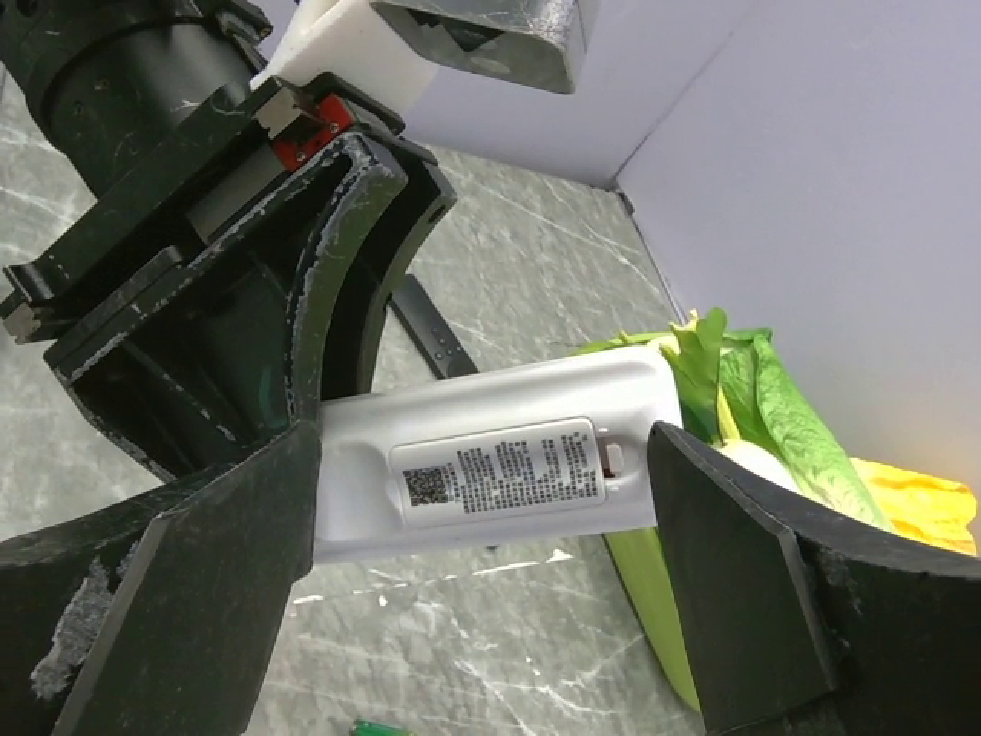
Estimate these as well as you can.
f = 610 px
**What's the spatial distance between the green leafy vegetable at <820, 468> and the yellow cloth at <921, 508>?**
11.7 cm

